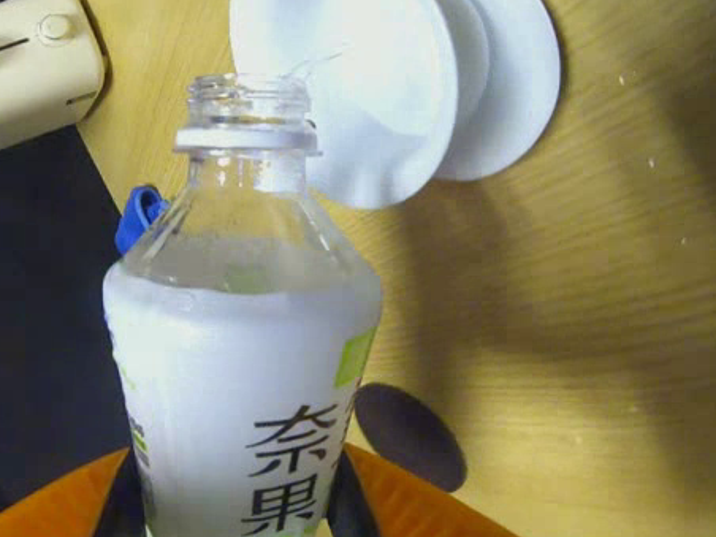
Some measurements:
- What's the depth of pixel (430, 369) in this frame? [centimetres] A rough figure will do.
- 28 cm
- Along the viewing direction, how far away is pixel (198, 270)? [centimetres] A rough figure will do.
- 9 cm
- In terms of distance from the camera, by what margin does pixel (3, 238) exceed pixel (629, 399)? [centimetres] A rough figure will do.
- 31 cm
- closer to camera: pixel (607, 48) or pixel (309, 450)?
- pixel (309, 450)
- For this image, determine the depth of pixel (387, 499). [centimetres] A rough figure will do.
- 11 cm
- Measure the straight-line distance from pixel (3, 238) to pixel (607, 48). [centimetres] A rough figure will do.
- 62 cm
